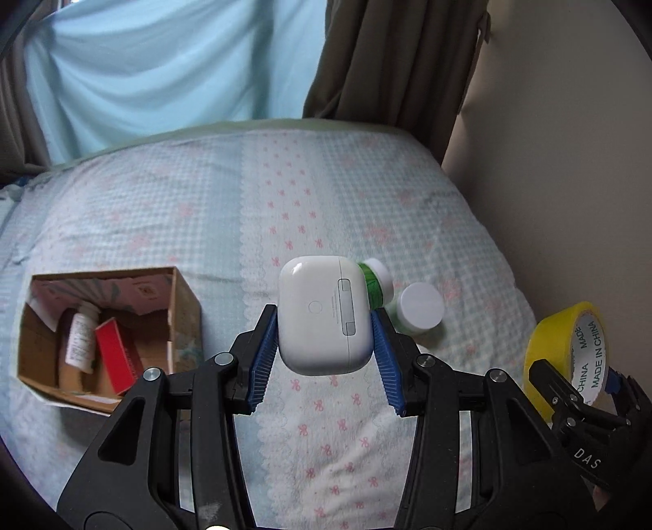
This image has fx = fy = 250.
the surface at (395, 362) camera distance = 2.9 in
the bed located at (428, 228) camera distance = 17.1 in
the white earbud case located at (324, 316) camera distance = 4.0 in
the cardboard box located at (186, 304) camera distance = 9.9 in
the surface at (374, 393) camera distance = 10.7 in
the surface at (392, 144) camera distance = 23.3 in
